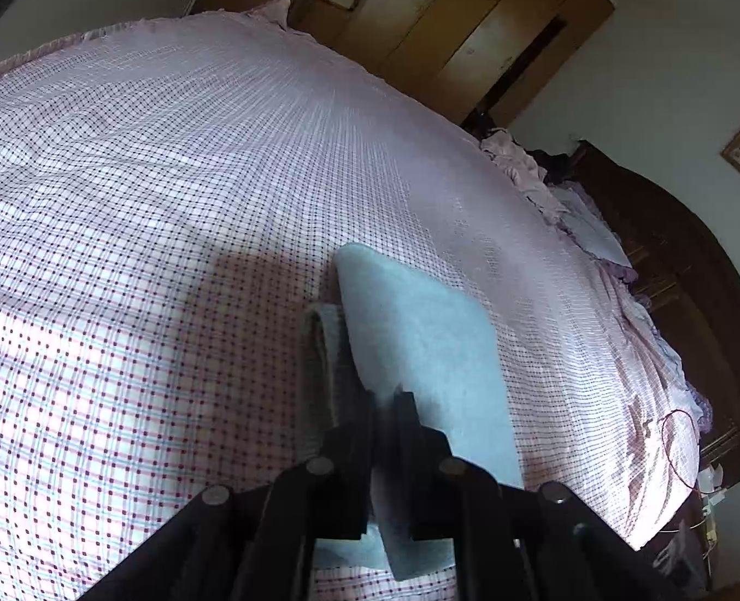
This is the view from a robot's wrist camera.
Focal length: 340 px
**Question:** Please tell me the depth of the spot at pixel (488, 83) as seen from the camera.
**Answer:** 242 cm

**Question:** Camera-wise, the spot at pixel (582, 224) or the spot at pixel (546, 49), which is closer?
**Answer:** the spot at pixel (582, 224)

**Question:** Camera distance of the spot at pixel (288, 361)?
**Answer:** 19 cm

